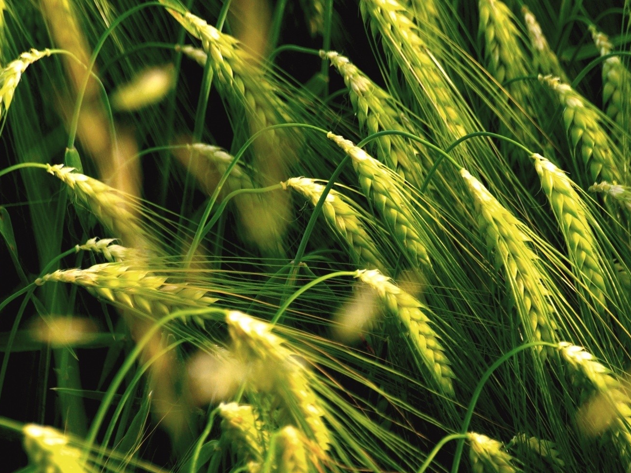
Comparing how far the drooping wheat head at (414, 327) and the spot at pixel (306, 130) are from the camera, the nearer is the drooping wheat head at (414, 327).
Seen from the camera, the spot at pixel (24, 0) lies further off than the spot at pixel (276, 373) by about 205 mm.
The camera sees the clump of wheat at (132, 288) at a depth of 468 mm.
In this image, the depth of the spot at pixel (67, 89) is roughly 614 mm.
